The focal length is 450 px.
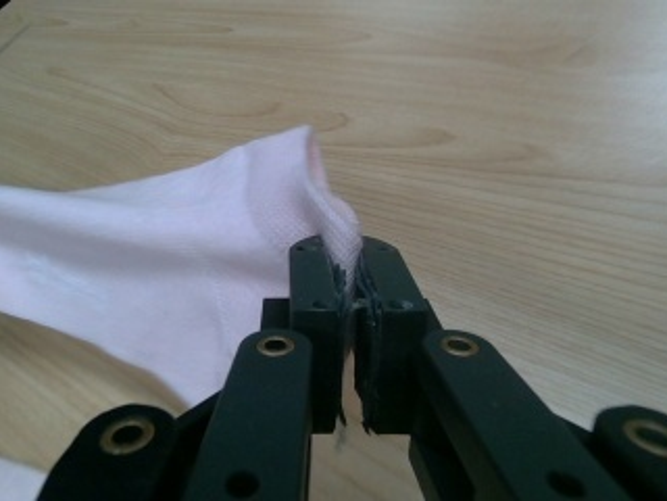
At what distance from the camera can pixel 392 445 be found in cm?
13.9

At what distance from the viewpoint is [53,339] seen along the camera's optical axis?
190 millimetres

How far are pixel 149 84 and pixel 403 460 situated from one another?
0.862 ft

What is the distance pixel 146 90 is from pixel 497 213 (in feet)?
0.740

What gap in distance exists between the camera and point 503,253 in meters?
0.164

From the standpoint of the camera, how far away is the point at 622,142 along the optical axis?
0.583ft

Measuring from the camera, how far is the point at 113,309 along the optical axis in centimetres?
14.2

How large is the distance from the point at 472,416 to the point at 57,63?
15.47 inches

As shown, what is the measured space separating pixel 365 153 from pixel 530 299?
9.4 cm

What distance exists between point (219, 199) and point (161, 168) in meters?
0.132

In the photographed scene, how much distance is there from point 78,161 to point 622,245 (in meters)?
0.270

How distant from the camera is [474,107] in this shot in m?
0.206

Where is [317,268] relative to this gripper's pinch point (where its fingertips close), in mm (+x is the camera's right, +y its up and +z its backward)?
(-4, 3, 24)

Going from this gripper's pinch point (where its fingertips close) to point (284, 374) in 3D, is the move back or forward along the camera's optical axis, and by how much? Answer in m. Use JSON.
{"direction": "back", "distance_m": 0.049}

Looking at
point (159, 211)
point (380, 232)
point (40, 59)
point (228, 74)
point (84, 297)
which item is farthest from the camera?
point (40, 59)

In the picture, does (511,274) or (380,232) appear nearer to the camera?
(511,274)

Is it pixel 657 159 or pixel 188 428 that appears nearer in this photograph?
pixel 188 428

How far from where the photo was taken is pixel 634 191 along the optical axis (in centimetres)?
16.6

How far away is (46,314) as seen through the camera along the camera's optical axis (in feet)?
0.518

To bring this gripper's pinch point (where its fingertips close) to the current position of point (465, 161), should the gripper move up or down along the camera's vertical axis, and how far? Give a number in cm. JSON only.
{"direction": "up", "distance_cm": 4.3}

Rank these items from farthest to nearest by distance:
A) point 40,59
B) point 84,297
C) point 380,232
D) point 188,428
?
point 40,59 → point 380,232 → point 84,297 → point 188,428

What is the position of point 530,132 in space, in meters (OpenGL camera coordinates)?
(0.080, 0.048, -0.191)

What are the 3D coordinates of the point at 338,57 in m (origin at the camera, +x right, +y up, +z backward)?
(0.002, 0.106, -0.249)

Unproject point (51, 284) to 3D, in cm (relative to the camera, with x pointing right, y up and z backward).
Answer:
(-10.3, -1.2, -15.7)

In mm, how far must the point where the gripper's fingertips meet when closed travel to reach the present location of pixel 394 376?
38

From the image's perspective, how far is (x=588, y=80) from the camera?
0.198 meters

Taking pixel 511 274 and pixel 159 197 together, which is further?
pixel 511 274
